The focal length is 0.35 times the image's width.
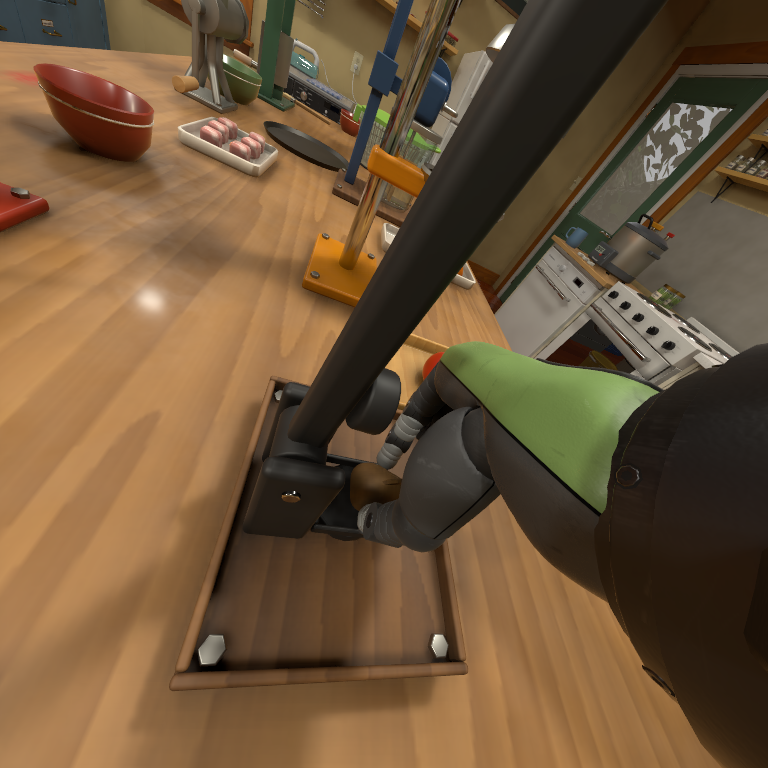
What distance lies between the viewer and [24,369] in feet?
0.613

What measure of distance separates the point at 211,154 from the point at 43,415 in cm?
52.9

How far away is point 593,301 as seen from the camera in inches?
65.82

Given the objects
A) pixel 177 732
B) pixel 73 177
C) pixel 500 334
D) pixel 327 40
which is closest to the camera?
pixel 177 732

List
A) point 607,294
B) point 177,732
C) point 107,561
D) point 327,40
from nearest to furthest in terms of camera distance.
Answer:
point 177,732
point 107,561
point 607,294
point 327,40

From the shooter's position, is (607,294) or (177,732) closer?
(177,732)

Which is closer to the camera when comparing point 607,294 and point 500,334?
point 500,334

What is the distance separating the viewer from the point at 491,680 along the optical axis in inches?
7.29

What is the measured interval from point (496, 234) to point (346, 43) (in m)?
2.051

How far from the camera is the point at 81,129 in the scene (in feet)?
1.125

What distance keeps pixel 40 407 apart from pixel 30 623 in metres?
0.115

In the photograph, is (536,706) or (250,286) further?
(250,286)

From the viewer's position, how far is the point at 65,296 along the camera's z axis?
23.0cm

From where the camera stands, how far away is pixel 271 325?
12.09 inches

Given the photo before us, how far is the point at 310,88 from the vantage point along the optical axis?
1.987 meters

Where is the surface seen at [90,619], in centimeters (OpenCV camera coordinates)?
(-13.2, 10.6, 13.4)

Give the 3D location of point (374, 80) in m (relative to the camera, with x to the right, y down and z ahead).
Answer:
(-0.019, -0.592, 0.580)

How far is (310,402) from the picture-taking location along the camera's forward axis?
0.115 m

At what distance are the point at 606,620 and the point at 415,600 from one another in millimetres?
193

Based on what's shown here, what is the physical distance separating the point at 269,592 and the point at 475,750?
0.465ft

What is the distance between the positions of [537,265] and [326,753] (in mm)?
2432

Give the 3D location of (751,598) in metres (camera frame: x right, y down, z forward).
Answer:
(0.036, 0.021, 0.029)

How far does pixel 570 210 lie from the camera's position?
2825mm
